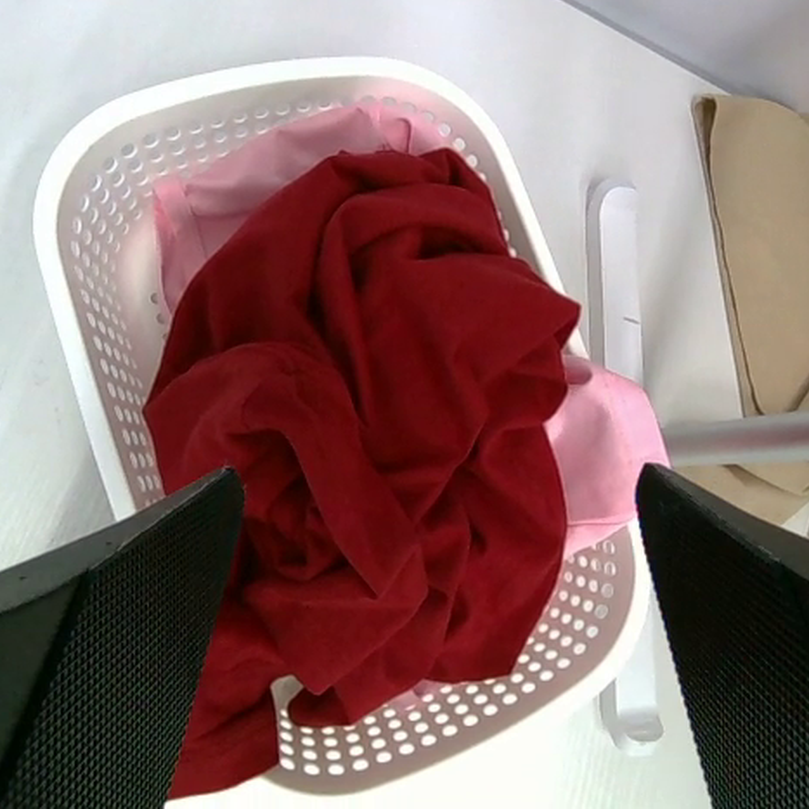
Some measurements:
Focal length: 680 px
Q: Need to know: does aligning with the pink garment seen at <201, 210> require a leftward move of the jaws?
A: yes
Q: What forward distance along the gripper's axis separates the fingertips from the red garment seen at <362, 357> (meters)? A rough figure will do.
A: 0.12 m
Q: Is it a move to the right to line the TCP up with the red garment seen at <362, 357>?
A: no
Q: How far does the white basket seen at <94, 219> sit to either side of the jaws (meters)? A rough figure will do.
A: 0.17 m left
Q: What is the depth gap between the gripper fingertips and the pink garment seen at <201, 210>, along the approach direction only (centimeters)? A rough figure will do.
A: 24 cm
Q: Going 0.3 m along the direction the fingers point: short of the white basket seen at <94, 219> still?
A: no
